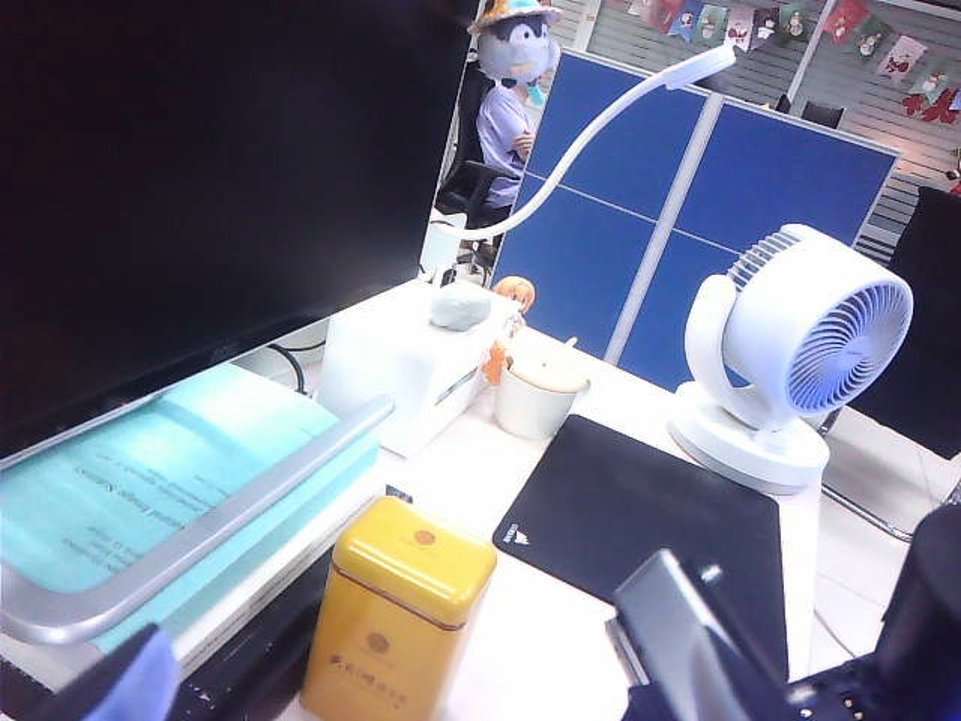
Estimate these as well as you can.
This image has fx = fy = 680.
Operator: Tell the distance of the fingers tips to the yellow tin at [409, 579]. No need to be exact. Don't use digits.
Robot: Twenty-nine centimetres.
